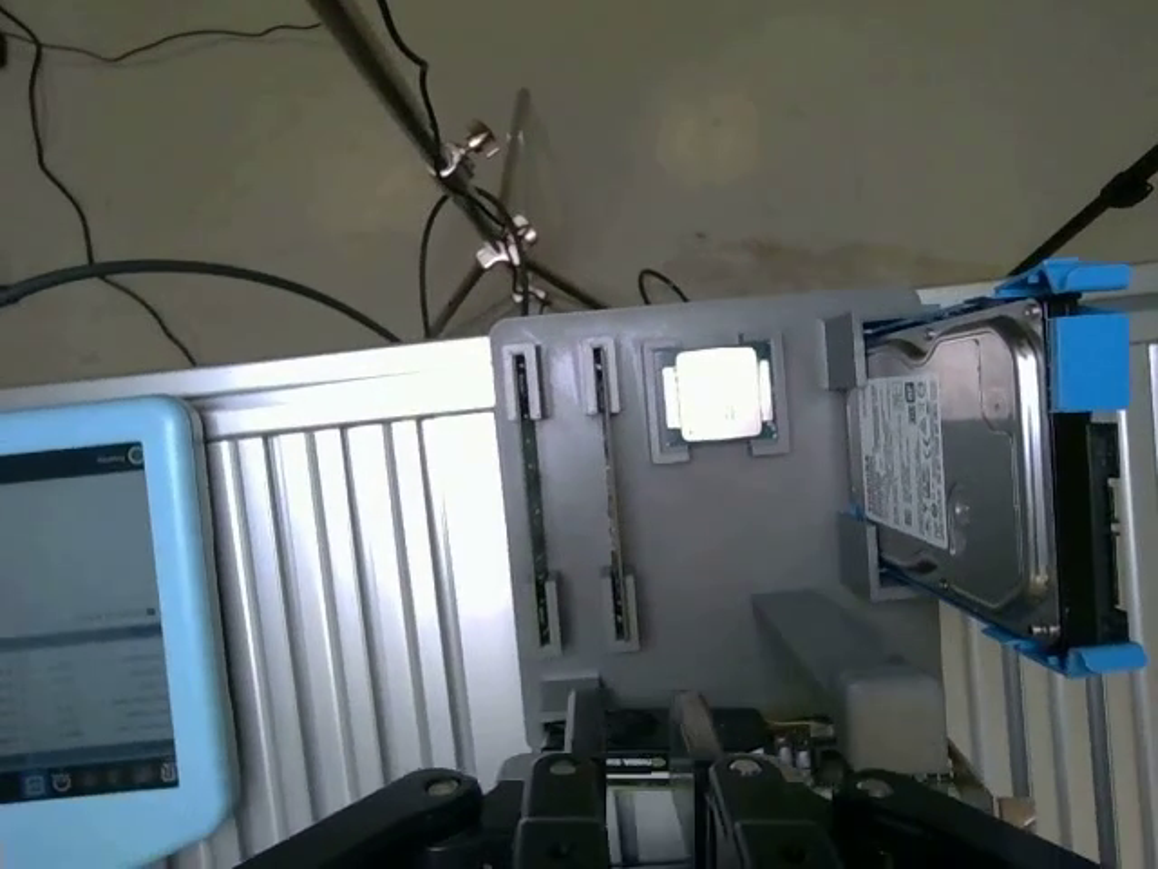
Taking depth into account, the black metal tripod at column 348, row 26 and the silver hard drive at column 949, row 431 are 309 mm apart.
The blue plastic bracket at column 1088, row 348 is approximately 21 mm in width.
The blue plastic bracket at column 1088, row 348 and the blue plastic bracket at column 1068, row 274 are 21 mm apart.
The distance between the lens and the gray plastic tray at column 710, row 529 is 347 mm.
